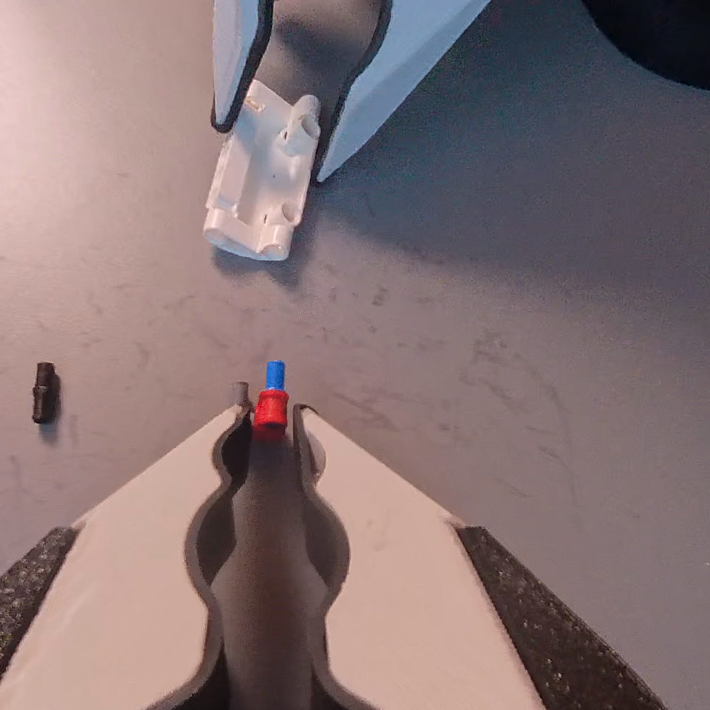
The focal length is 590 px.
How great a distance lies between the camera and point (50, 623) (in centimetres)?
6.9

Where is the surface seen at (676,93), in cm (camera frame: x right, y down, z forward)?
(11.5, -9.0, 25.8)

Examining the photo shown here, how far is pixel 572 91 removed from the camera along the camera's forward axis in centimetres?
24.6

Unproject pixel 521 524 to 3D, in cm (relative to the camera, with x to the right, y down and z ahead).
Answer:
(4.6, 4.9, 16.6)

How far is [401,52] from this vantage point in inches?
6.96

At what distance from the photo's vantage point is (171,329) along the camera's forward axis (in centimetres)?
16.7

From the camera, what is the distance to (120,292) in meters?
0.168

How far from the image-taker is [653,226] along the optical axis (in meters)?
0.227

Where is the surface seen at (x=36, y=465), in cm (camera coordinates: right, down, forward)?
(-8.3, 2.9, 14.0)

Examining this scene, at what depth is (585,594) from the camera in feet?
0.528

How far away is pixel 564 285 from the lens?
0.207 meters

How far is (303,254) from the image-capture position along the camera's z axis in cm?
18.9
